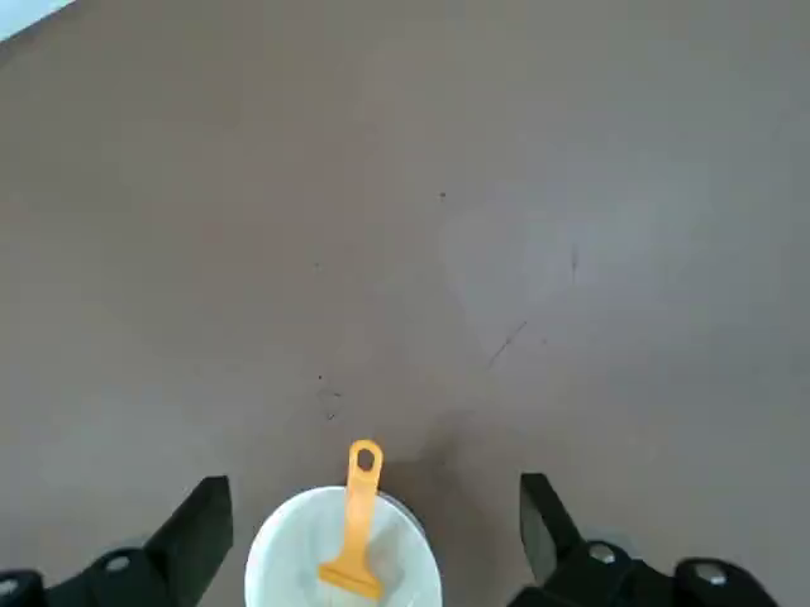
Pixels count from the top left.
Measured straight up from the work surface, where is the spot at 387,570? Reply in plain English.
Its height is 27 mm.
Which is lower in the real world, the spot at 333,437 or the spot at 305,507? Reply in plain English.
It's the spot at 333,437.
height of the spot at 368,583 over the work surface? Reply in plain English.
It's 22 mm up.
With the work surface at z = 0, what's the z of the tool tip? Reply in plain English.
The drop is 179 mm.
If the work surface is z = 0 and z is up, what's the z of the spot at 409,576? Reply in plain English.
Its height is 33 mm.
